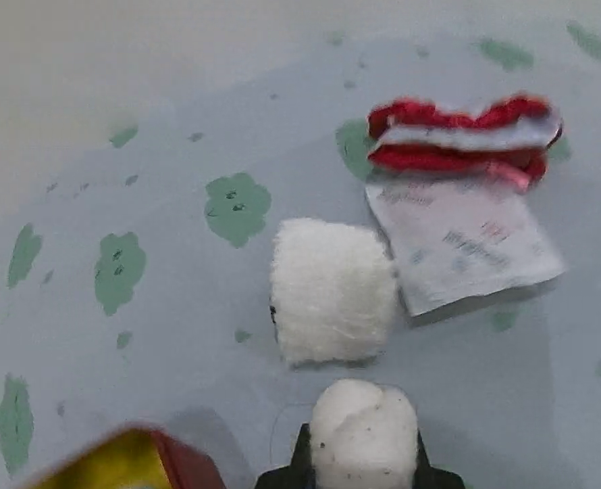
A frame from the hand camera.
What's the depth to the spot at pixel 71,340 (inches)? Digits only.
9.1
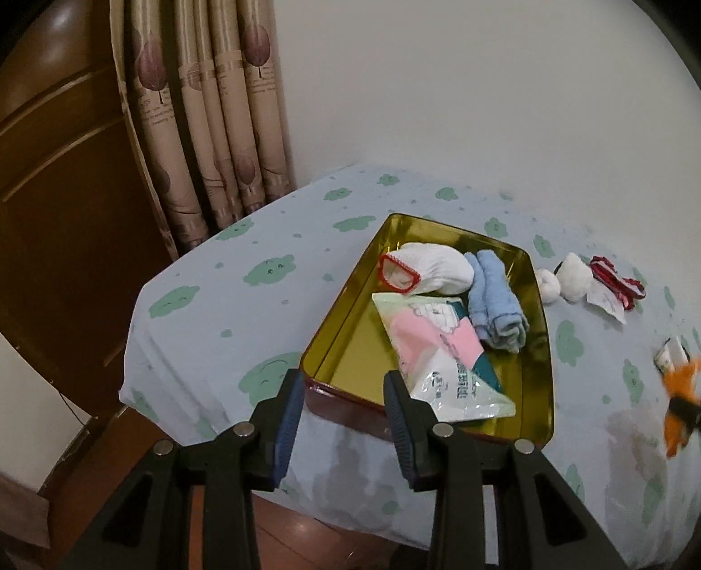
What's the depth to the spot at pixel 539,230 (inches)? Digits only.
16.4
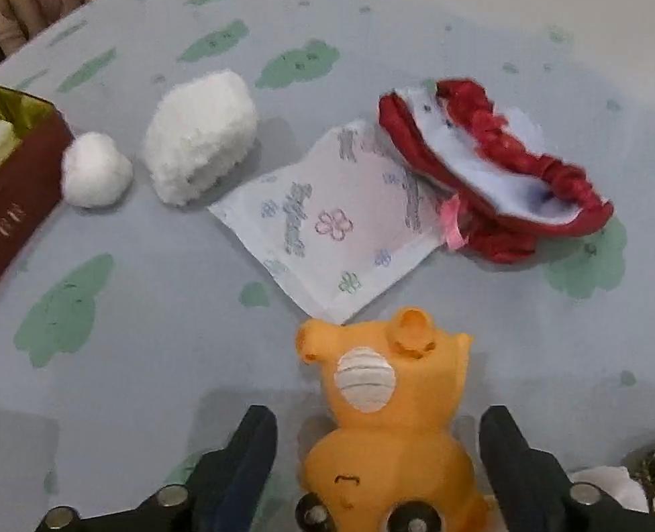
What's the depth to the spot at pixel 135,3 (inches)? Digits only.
15.2
